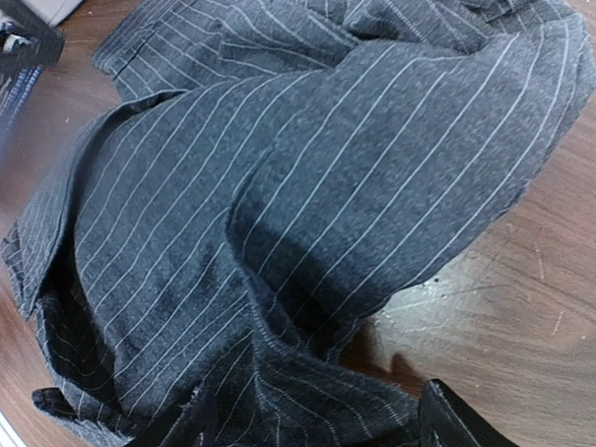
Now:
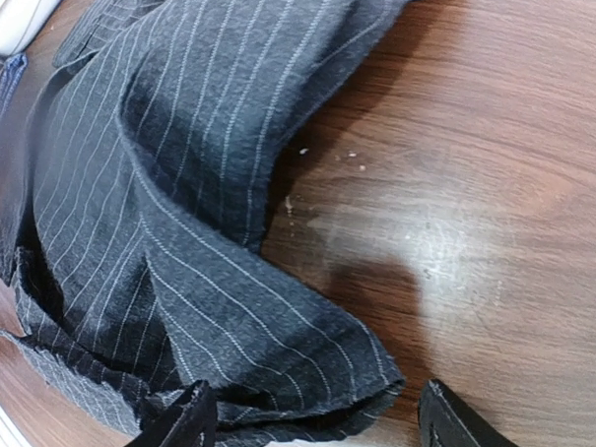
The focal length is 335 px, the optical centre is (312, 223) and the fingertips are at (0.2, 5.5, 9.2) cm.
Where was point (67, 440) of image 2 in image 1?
out of view
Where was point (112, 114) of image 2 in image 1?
[191, 182]
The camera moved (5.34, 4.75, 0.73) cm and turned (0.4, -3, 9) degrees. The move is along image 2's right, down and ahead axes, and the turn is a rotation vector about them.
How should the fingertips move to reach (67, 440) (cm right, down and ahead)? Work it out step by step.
Same point in image 1: out of view, so can't triangulate
Depth ≈ 16.0 cm
Right of the camera ≈ -17.7 cm
Down from the camera ≈ 15.7 cm
From the fingertips = (right, down, depth) - fingertips = (-17.7, 15.7, 16.0) - (0.2, 5.5, 9.2) = (-17.9, 10.2, 6.8) cm
Would the fingertips close on that exact spot? no
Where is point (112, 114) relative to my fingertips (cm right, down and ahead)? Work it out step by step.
Same point in image 1: (191, 182)
Lens distortion: too large to triangulate
Depth ≈ 14.1 cm
Right of the camera ≈ -10.0 cm
Down from the camera ≈ -5.5 cm
From the fingertips = (right, down, depth) - fingertips = (-10.0, -5.5, 14.1) - (0.2, 5.5, 9.2) = (-10.2, -11.0, 4.9) cm
Would the fingertips close on that exact spot? no
